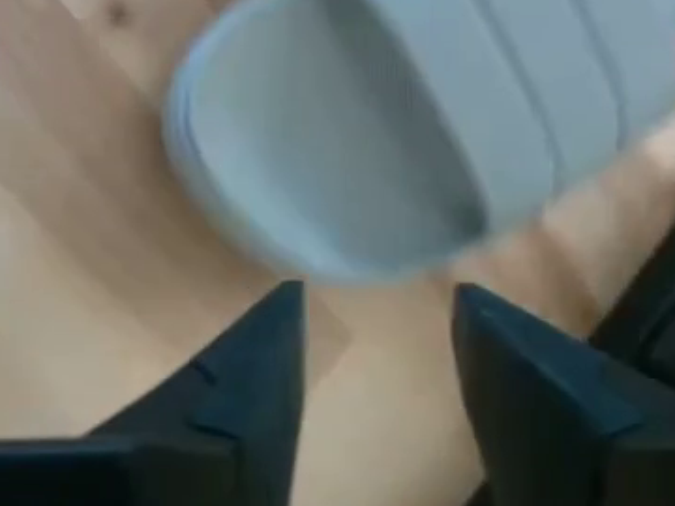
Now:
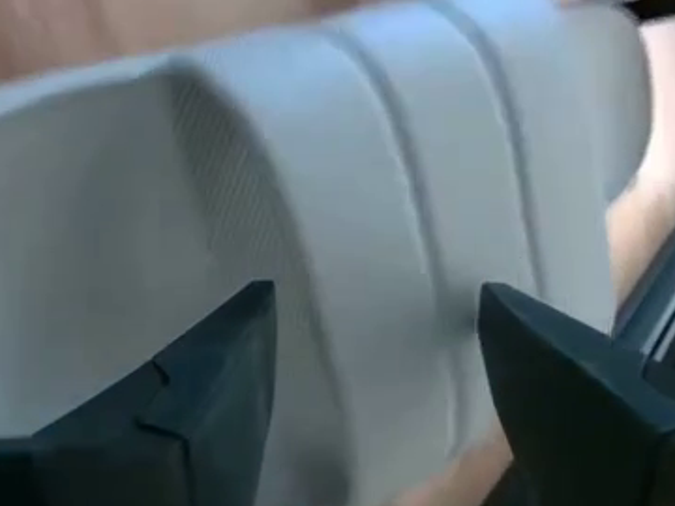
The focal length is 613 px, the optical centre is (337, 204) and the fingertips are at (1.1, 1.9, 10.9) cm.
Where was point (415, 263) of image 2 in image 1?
[509, 84]
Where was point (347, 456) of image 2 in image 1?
[481, 203]
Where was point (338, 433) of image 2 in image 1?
[472, 193]
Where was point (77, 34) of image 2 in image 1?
out of view
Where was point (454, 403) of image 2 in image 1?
[554, 162]
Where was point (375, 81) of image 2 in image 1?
out of view
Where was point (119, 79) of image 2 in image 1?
out of view
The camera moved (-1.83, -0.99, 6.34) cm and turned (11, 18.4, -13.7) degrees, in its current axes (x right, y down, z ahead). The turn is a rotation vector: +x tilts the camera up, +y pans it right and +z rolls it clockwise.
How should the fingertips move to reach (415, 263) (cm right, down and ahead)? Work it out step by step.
Match in image 1: (509, 84)
Lens distortion: small
With the camera's turn undone = (509, 84) rotated by (-11, -18.4, 13.7) degrees = (316, 224)
Disparity in x = 316 - 415 = -99 px
Pixels from centre = 316 - 337 = -21 px
Depth = (focal length * move right - pixels from centre * move ahead) / disparity = (613 * (-1.83) - (-21) * 6.34) / (-99) = (-1121.79 - (-133.14)) / (-99) = -988.65 / (-99) = 10.0 cm
Right of the camera = (x - centre x) * depth / focal length = (415 - 337) * 10.0 / 613 = 1.3 cm
Down from the camera = (y - centre y) * depth / focal length = (263 - 204) * 10.0 / 613 = 1.0 cm
Offset = (right, down, depth) - fingertips = (1.3, 1.0, 10.0) - (1.1, 1.9, 10.9) = (0.2, -0.9, -0.9) cm
Between the fingers? maybe
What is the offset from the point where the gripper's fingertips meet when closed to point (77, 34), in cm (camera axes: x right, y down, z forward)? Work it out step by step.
Match in image 1: out of view, so can't triangulate
Depth ~ 11.9 cm
Right of the camera = (x - centre x) * depth / focal length = (77 - 337) * 11.9 / 613 = -5.0 cm
Down from the camera = (y - centre y) * depth / focal length = (34 - 204) * 11.9 / 613 = -3.3 cm
Offset = (right, down, depth) - fingertips = (-5.0, -3.3, 11.9) - (1.1, 1.9, 10.9) = (-6.1, -5.2, 1.0) cm
Between the fingers? no
